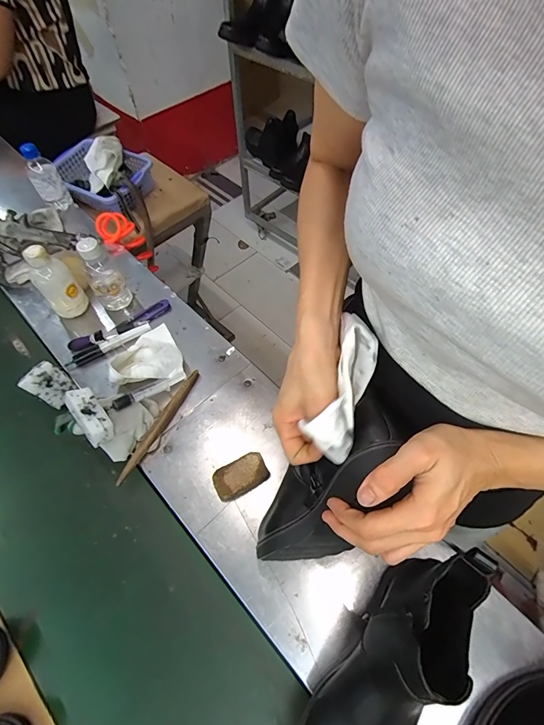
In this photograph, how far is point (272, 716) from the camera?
397 millimetres

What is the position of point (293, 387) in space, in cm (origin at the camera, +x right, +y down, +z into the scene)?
(1.8, 2.2, 31.2)

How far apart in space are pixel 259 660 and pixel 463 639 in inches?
9.75

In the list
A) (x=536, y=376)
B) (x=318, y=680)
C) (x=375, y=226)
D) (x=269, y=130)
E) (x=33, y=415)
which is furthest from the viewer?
(x=269, y=130)

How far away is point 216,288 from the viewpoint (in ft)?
5.896

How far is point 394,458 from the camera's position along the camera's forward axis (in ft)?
0.855

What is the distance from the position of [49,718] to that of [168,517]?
0.748 ft

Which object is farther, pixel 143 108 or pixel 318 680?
pixel 143 108

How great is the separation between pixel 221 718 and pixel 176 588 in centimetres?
14.0

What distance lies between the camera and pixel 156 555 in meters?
0.471

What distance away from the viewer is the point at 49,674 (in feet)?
1.371

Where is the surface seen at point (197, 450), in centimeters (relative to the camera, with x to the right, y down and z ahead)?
(-10.8, 12.8, 52.2)

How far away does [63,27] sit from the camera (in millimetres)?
1146

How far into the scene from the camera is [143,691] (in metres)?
0.413

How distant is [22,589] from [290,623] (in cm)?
35.0

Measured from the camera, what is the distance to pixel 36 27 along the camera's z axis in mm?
1071

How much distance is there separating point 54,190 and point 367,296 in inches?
31.46

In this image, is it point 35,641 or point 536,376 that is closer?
point 536,376

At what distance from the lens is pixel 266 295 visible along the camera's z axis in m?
1.758

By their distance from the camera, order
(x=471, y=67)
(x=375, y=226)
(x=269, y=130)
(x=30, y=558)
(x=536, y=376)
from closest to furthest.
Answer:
(x=471, y=67) → (x=536, y=376) → (x=375, y=226) → (x=30, y=558) → (x=269, y=130)

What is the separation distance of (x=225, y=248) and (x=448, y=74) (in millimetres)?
1841

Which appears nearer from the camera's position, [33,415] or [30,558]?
[30,558]

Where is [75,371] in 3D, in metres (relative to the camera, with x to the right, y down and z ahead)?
(-0.326, 0.015, 0.595)
